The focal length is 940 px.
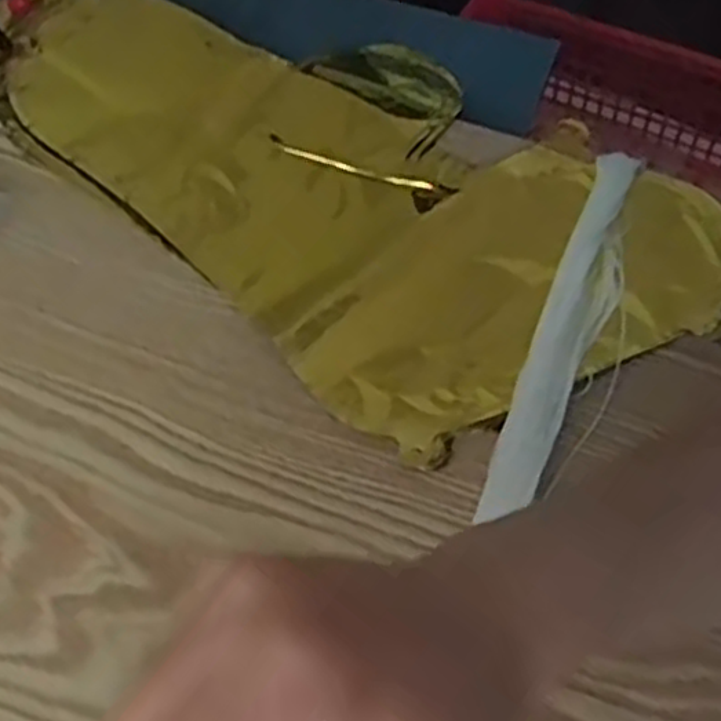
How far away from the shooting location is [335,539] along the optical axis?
412 mm

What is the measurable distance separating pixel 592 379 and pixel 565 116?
26.67 inches

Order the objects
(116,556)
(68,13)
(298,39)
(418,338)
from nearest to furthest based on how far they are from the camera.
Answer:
(116,556)
(418,338)
(68,13)
(298,39)

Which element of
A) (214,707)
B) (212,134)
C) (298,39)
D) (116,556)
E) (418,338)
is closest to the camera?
(214,707)

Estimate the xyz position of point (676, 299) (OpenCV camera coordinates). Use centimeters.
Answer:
(15.6, -3.1, 46.2)

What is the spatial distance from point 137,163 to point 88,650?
256mm

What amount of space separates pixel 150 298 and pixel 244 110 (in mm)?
125

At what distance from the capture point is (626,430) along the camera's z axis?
432 millimetres

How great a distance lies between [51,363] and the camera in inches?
18.13

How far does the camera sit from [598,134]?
1.04 m

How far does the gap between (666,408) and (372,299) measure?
149 millimetres

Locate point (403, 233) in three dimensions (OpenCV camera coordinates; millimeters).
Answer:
(22, -67, 484)

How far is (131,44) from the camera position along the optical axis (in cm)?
54.7

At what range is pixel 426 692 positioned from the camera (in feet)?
0.61

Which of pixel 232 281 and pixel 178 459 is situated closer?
pixel 178 459

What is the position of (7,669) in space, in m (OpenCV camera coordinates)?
(-0.141, 0.122, 0.390)

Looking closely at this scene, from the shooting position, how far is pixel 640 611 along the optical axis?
298 millimetres

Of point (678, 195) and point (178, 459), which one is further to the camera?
point (678, 195)

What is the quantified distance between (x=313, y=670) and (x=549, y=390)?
27.5 cm

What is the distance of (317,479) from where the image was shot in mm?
426

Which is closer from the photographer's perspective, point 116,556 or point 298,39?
point 116,556

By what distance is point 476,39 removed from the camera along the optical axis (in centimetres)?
60.8

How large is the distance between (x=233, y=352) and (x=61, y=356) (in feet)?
0.28
